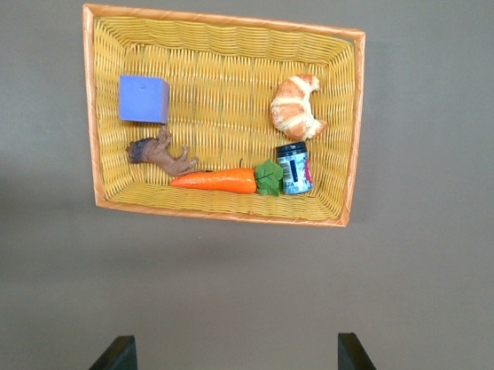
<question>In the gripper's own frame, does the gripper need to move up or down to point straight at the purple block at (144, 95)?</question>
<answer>up</answer>
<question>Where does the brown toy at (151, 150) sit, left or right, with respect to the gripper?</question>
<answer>left</answer>
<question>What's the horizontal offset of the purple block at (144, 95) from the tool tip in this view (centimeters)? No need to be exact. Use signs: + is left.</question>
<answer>15</answer>
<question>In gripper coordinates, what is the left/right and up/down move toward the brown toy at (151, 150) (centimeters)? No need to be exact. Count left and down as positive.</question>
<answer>16, -12</answer>
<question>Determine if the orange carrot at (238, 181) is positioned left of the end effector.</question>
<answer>yes</answer>
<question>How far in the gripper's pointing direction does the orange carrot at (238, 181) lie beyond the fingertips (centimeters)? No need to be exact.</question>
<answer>39</answer>
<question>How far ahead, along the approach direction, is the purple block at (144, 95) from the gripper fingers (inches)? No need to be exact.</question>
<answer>14</answer>
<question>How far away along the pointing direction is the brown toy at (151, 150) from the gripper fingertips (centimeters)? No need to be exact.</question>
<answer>39</answer>
